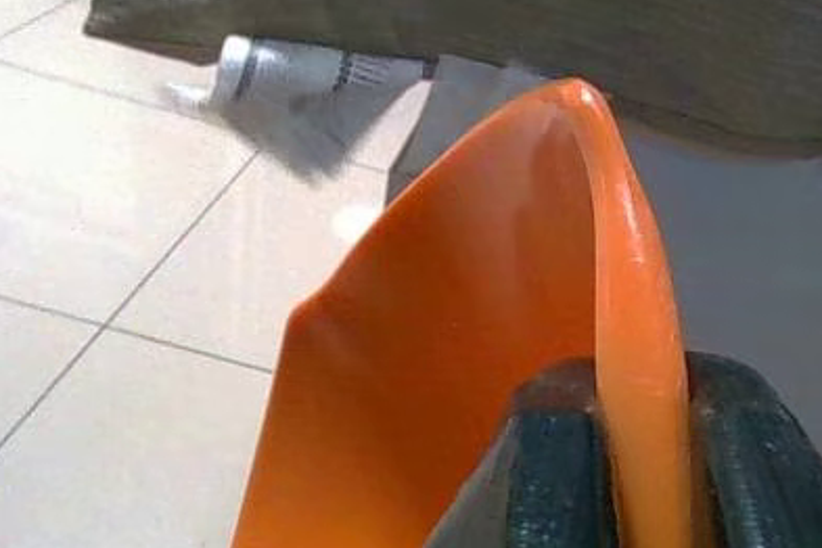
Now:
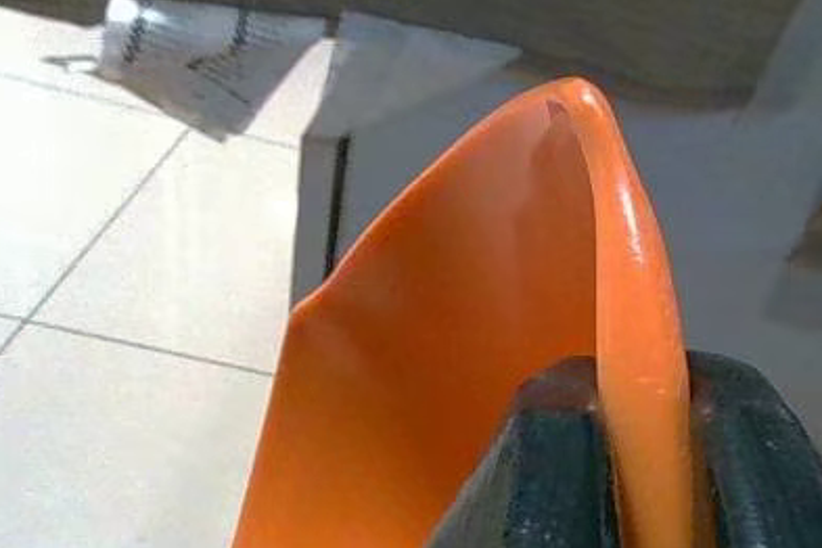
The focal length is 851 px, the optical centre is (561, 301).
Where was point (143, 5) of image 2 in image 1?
[255, 45]
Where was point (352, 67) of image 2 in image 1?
[444, 108]
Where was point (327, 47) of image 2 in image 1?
[424, 88]
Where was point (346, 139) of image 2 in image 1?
hidden
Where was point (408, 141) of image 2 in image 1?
hidden
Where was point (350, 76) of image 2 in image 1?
[442, 116]
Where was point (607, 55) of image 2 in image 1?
[698, 103]
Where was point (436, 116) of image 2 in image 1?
hidden
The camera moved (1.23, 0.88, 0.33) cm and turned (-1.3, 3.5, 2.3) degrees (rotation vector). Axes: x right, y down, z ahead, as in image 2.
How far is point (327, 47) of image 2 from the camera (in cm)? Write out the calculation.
Match in image 1: (424, 88)
Lens distortion: small
Corrected for the turn = (424, 88) rotated by (1.3, -3.5, -2.3) degrees = (360, 71)
Disparity in x = 360 - 327 = 33 px
Pixels from centre = 360 - 561 = -201 px
Depth = (focal length * move right - pixels from centre * move ahead) / disparity = (851 * 1.23 - (-201) * 0.33) / 33 = (1046.73 - (-66.33)) / 33 = 1113.06 / 33 = 33.7 cm
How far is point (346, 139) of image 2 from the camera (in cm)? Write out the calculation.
Match in image 1: hidden, so can't triangulate
Depth by eye ~ 38.1 cm
